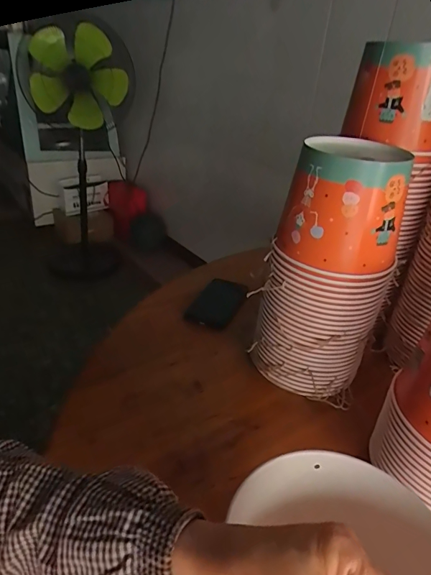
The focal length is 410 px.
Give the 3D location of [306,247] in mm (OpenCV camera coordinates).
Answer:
(111, -49, 497)

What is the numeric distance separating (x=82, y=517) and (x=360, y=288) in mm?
396

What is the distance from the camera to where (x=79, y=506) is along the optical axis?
0.838 feet

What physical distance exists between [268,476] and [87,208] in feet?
8.758

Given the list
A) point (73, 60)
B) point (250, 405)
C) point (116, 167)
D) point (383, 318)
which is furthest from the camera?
point (116, 167)

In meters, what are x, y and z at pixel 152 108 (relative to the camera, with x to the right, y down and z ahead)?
(-0.320, -0.912, 2.075)

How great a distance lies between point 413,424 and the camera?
421 mm

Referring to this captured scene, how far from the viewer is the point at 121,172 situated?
2.718 meters

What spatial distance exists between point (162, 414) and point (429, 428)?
30.7 centimetres

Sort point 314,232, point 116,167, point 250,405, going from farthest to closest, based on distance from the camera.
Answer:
point 116,167 → point 250,405 → point 314,232

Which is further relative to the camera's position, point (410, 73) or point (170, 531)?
point (410, 73)

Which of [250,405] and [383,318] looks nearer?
[250,405]

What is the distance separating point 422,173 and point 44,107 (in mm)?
1672

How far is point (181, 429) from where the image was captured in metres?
0.510

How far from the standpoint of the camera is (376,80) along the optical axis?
21.56 inches

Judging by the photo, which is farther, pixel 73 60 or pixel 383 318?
pixel 73 60

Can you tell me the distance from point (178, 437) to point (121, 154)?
2413 millimetres

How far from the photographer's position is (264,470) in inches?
12.90

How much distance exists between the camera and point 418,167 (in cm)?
56.1

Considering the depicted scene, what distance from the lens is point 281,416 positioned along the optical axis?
55.0cm

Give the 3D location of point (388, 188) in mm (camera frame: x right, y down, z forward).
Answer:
(191, -109, 450)

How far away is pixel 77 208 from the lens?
8.893 ft

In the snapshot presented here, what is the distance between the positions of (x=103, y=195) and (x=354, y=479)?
269.5 centimetres
